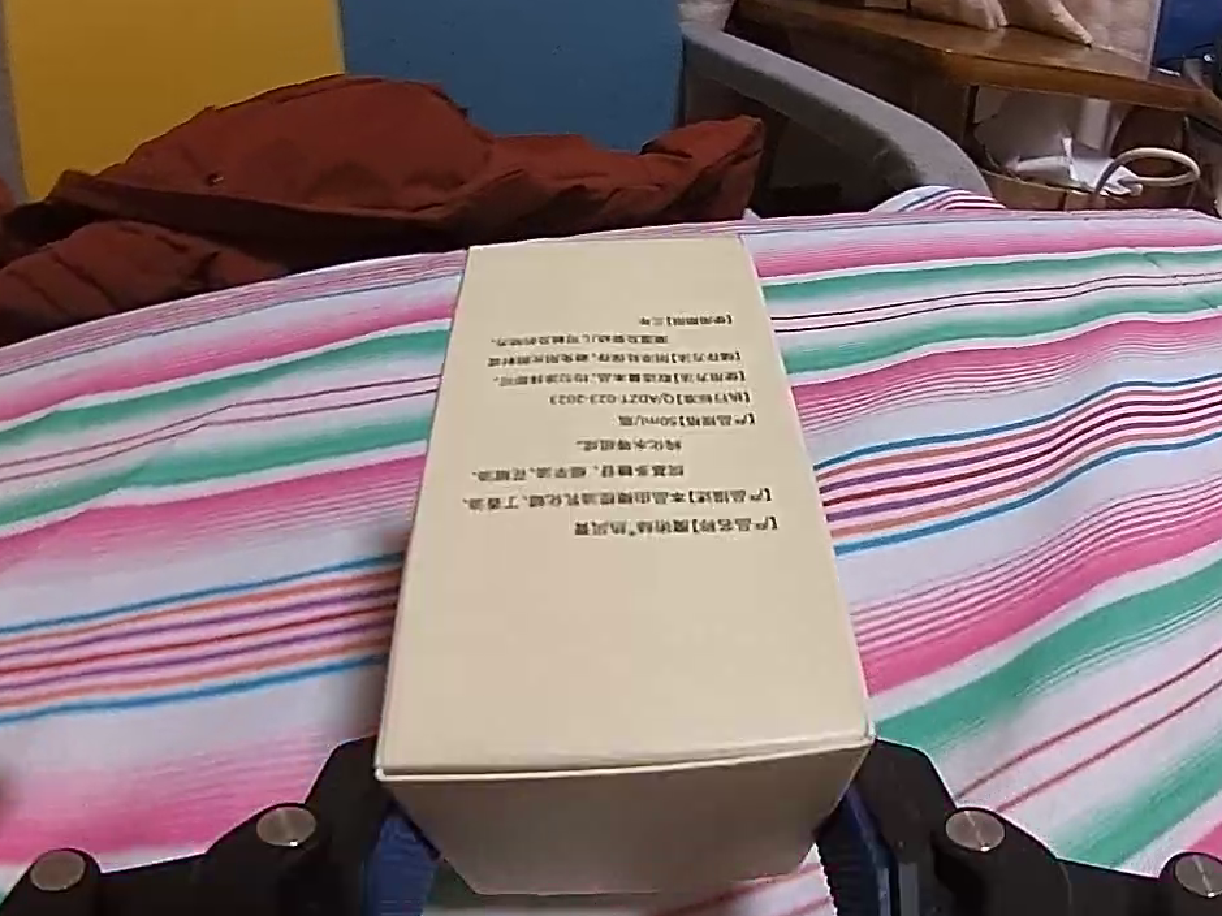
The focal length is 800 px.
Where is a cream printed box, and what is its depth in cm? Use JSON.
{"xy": [620, 515], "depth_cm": 9.6}
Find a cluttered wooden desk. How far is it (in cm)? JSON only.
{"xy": [1062, 60], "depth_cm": 78.2}
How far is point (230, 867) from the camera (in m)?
0.069
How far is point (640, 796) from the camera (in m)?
0.079
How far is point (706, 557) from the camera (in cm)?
9.1
